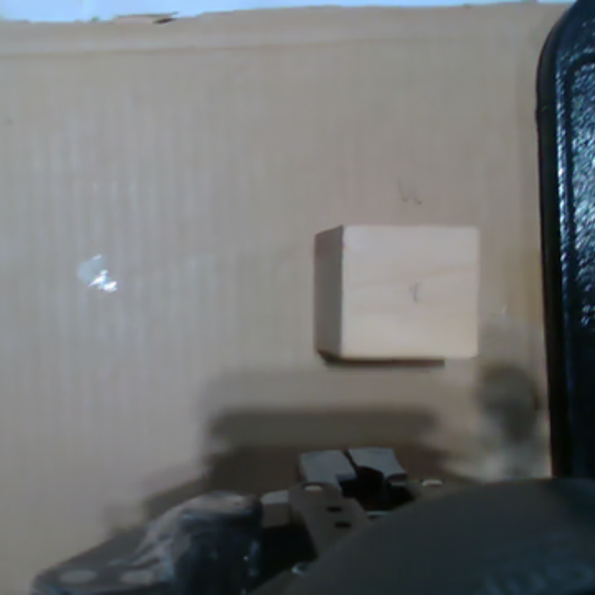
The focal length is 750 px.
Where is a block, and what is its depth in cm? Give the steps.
Position in the image: (395, 271)
Edges: (396, 227), (396, 359)
Size in pixels = 359 - 227 = 132 px
Physical size ~ 4.8 cm
Distance from the camera = focal length * physical size / size in pixels = 750 * 4.8 / 132 = 27.3 cm
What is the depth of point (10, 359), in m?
0.31
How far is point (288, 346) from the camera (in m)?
0.32
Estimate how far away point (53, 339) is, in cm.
31.0
